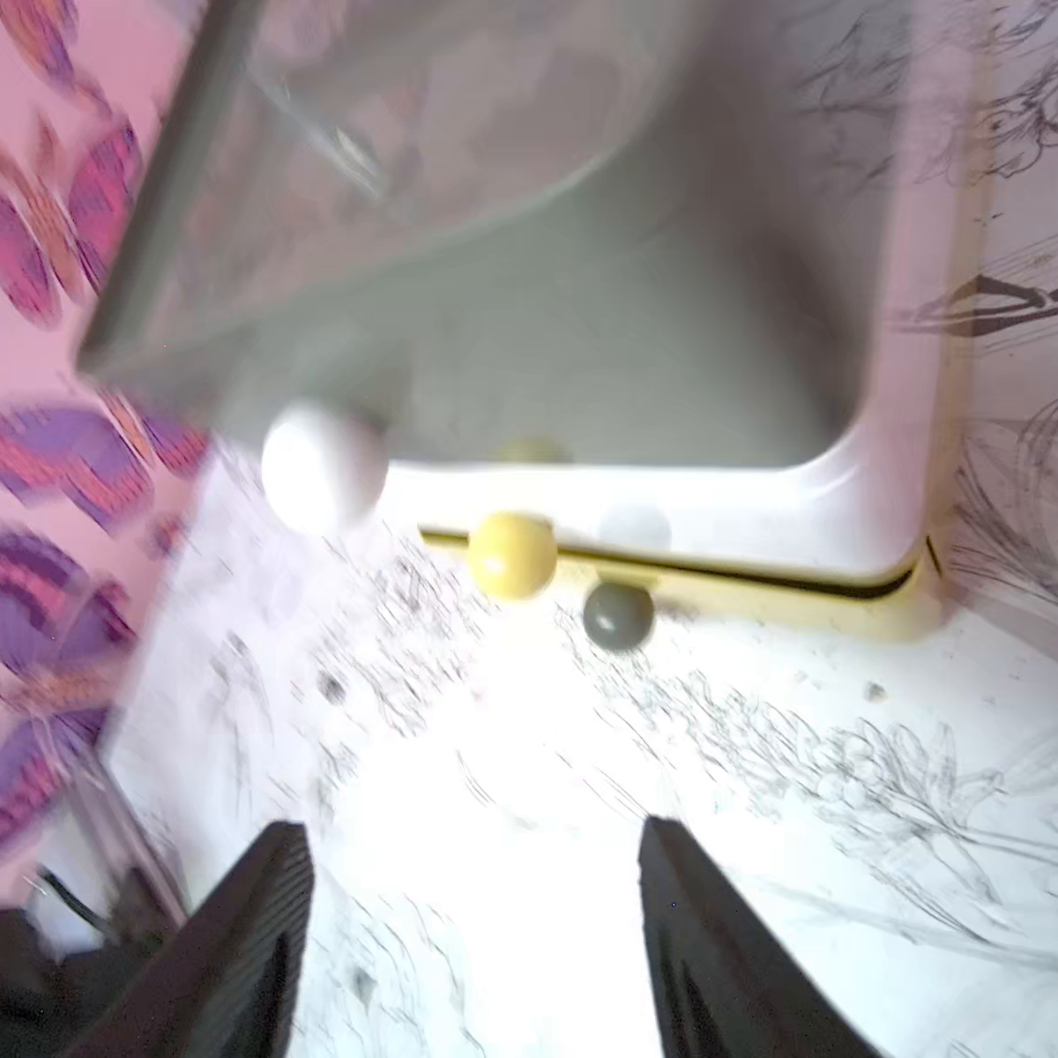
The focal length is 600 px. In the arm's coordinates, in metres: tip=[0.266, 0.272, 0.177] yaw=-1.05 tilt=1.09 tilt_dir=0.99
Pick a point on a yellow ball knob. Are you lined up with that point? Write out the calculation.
Yellow ball knob: pixel (514, 545)
Going straight down, the gripper lands at: (788, 844)
Gap right in the picture ≈ -0.031 m
Gap up in the picture ≈ 0.077 m
Picture right, in the arm's axes = (cos(yaw), sin(yaw)) = (cos(-1.05), sin(-1.05)) = (0.498, -0.867)
Picture up, in the arm's axes = (-sin(yaw), cos(yaw)) = (0.867, 0.498)
Move = gap right * picture right + gap up * picture up = -0.031 * (0.498, -0.867) + 0.077 * (0.867, 0.498) = (0.051, 0.065) m
Goal = tip + move = (0.266, 0.272) + (0.051, 0.065) = (0.317, 0.337) m
Length of the move = sqrt(0.051^2 + 0.065^2) = 0.083 m
Lined up (within 0.02 m)? 0.083 >= 0.02, so no
